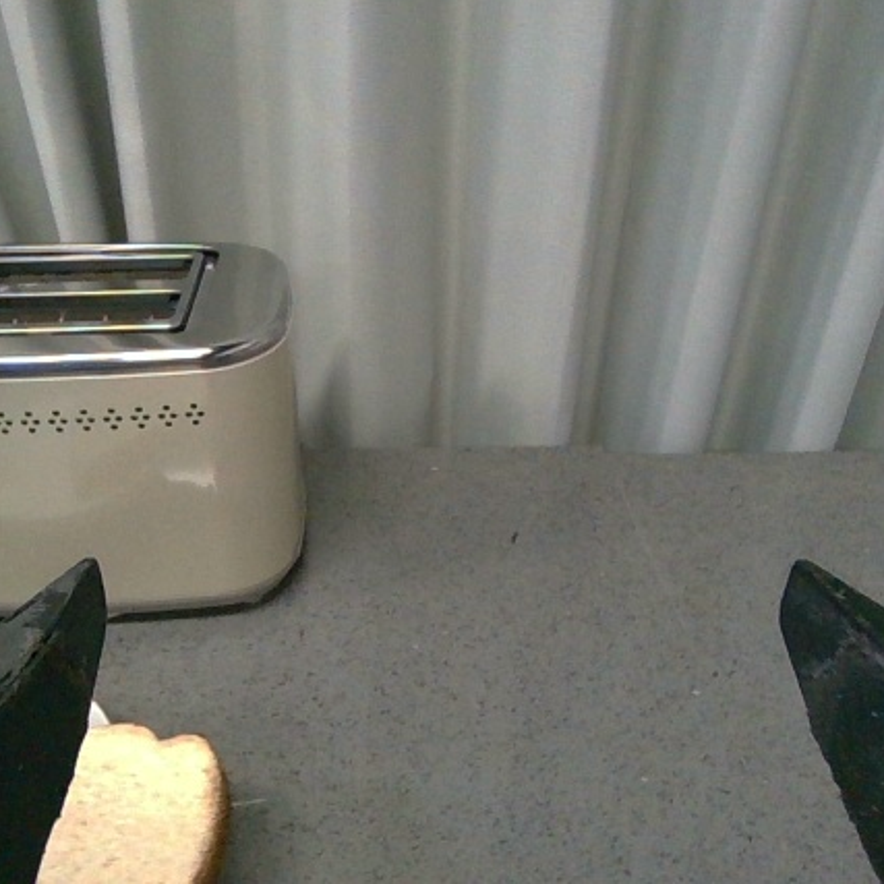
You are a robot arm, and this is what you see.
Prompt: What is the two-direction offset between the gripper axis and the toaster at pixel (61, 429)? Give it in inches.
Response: Left 6.2 inches and down 5.9 inches

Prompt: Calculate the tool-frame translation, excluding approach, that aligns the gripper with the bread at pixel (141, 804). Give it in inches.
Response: Left 3.6 inches and down 8.7 inches

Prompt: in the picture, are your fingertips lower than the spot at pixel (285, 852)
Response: No

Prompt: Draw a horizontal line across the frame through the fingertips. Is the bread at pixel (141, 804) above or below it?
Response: Below

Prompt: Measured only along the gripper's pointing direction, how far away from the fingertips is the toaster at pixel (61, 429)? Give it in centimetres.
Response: ~26.9 centimetres

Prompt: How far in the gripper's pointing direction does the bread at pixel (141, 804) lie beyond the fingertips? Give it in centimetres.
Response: ~11.7 centimetres

